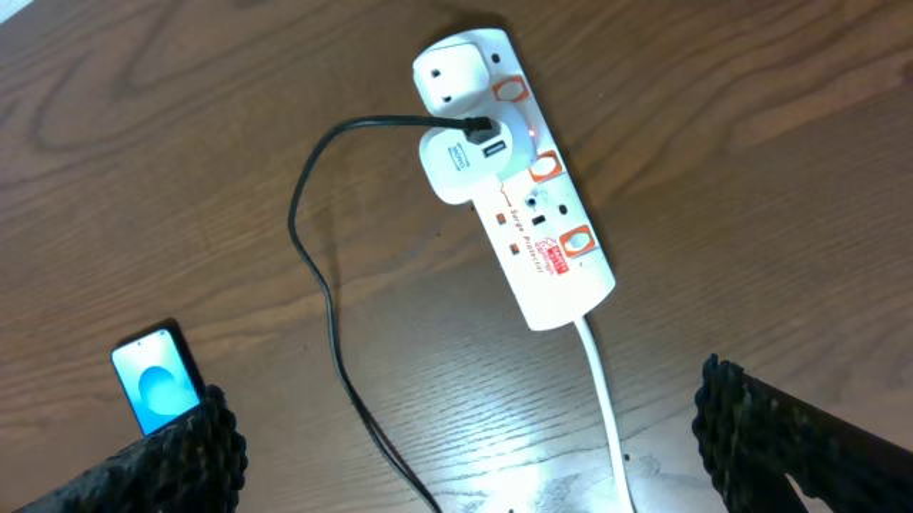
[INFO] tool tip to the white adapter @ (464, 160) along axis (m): 0.21
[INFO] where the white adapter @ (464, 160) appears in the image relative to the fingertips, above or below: above
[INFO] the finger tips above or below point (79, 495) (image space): above
